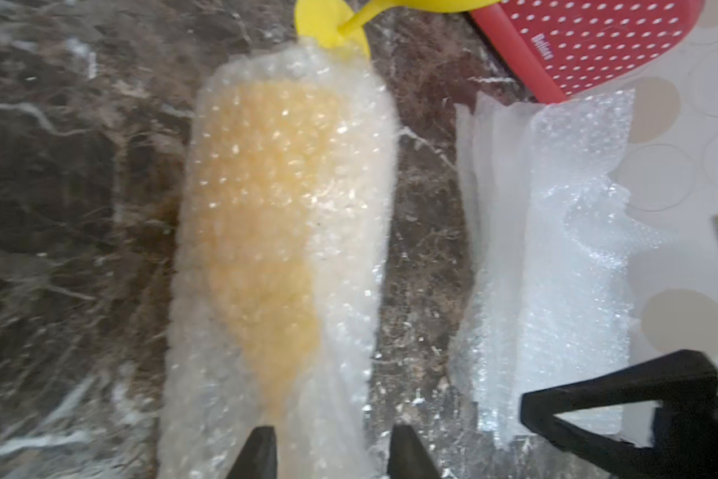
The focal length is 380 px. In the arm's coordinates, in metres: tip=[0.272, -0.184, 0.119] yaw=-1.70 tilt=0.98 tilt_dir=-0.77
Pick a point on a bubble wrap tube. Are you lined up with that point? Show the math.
Bubble wrap tube: at (293, 143)
Where the gripper would land if it went straight down: (216, 413)
Error right in the picture ≈ 0.008 m
Error up in the picture ≈ 0.093 m
Picture right, in the arm's axes = (cos(yaw), sin(yaw)) = (cos(-1.70), sin(-1.70)) = (-0.129, -0.992)
Picture up, in the arm's axes = (-sin(yaw), cos(yaw)) = (0.992, -0.129)
Move = error right · picture right + error up · picture up = 0.008 · (-0.129, -0.992) + 0.093 · (0.992, -0.129) = (0.091, -0.020) m
Target = tip + move = (0.272, -0.184) + (0.091, -0.020) = (0.363, -0.204) m
Distance to move = √(0.091² + (-0.020)²) = 0.093 m
Lined up (within 0.02 m)? 0.093 ≥ 0.02, so no
